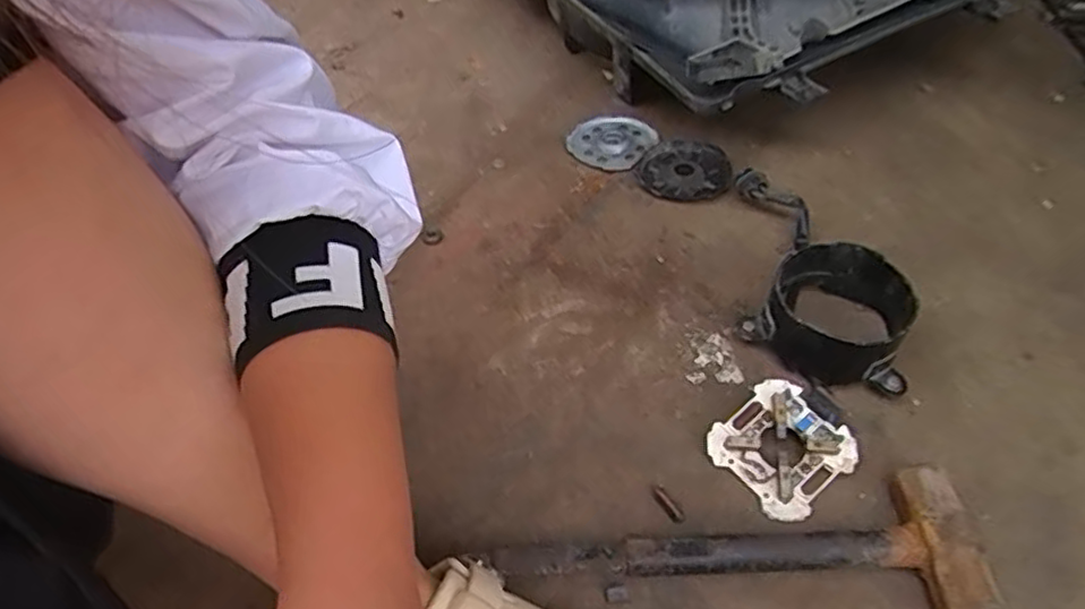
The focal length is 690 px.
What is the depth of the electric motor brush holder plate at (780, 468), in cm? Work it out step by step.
Edges: (713, 422), (808, 517)
True span ≈ 10.2 cm
Span in the image = √((808 - 713)² + (517 - 422)²) = 134 px
Distance = focal length · true span / span in the image = 690 · 10.2 / 134 = 52.5 cm
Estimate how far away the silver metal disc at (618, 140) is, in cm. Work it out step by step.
Edges: (564, 142), (659, 141)
True span ≈ 11.3 cm
Span in the image = √((659 - 564)² + (142 - 141)²) = 95 px
Distance = focal length · true span / span in the image = 690 · 11.3 / 95 = 82.1 cm
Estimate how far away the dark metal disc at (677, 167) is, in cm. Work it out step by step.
Edges: (633, 171), (733, 171)
True span ≈ 11.2 cm
Span in the image = 733 - 633 = 100 px
Distance = focal length · true span / span in the image = 690 · 11.2 / 100 = 77.3 cm
